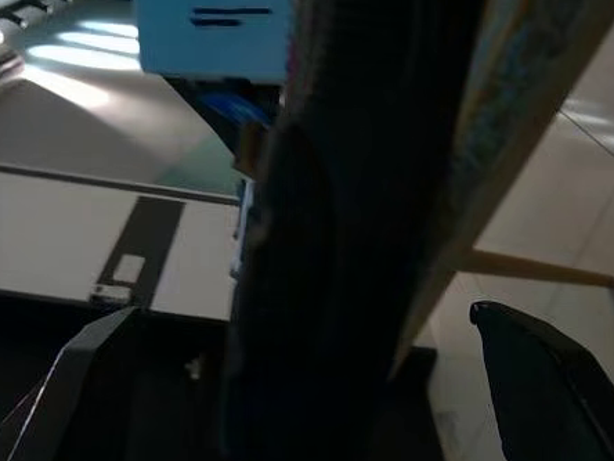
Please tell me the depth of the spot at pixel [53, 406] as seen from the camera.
7.3 cm
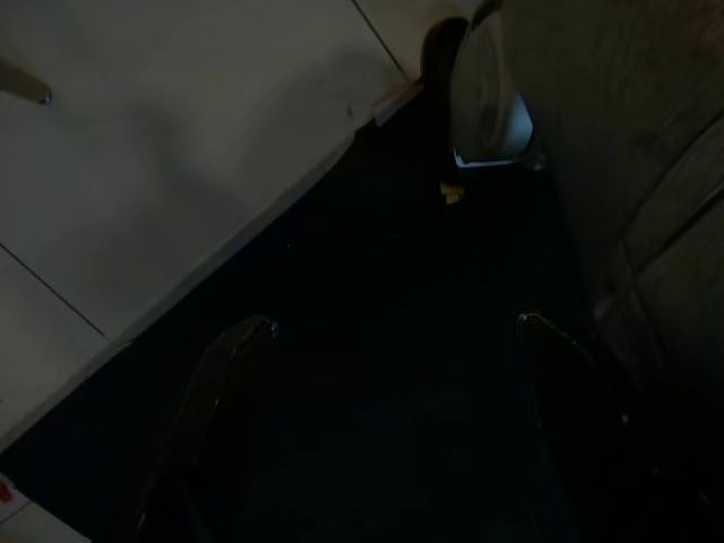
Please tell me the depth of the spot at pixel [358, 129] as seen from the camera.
48.9 cm
